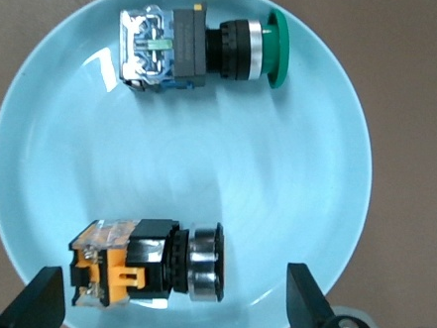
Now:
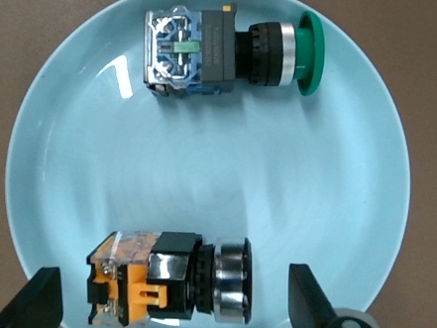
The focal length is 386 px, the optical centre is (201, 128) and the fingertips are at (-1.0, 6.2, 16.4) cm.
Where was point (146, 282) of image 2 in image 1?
[125, 266]
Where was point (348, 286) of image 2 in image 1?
[316, 265]
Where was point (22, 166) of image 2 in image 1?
[6, 160]
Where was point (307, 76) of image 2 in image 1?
[274, 71]
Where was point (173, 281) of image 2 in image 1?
[151, 264]
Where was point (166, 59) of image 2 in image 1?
[141, 56]
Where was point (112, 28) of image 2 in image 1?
[89, 26]
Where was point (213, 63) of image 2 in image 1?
[185, 60]
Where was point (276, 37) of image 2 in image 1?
[244, 34]
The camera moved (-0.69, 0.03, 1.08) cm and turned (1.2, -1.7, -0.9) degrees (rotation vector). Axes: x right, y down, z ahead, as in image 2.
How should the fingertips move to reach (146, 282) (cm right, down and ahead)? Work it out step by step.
Match in image 1: (125, 266)
Lens distortion: small
Without the rotation = (125, 266) rotated by (-1.2, 1.7, 0.9) degrees = (134, 273)
Parallax in x = 134 − 146 = -12 px
Pixels from centre = 134 − 201 = -67 px
Depth = (focal length × move right − pixels from centre × move ahead) ÷ parallax = (386 × (-0.69) − (-67) × 1.08) ÷ (-12) = (-266.34 − (-72.36)) ÷ (-12) = -193.98 ÷ (-12) = 16.2 cm
Right of the camera = (x − centre x) × depth ÷ focal length = (146 − 201) × 16.2 ÷ 386 = -2.3 cm
Down from the camera = (y − centre y) × depth ÷ focal length = (282 − 128) × 16.2 ÷ 386 = 6.5 cm
Offset = (right, down, depth) − fingertips = (-2.3, 6.5, 16.2) − (-1.0, 6.2, 16.4) = (-1.3, 0.3, -0.2) cm
Between the fingers? yes
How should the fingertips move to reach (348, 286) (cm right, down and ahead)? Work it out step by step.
Match in image 1: (316, 265)
Lens distortion: small
Without the rotation = (316, 265) rotated by (-1.2, 1.7, 0.9) degrees = (327, 277)
Parallax in x = 327 − 348 = -21 px
Pixels from centre = 327 − 201 = 126 px
Depth = (focal length × move right − pixels from centre × move ahead) ÷ parallax = (386 × (-0.69) − 126 × 1.08) ÷ (-21) = (-266.34 − 136.08) ÷ (-21) = -402.42 ÷ (-21) = 19.2 cm
Right of the camera ≈ 7.4 cm
Down from the camera ≈ 7.9 cm
Offset = (right, down, depth) − fingertips = (7.4, 7.9, 19.2) − (-1.0, 6.2, 16.4) = (8.4, 1.7, 2.8) cm
Between the fingers? no
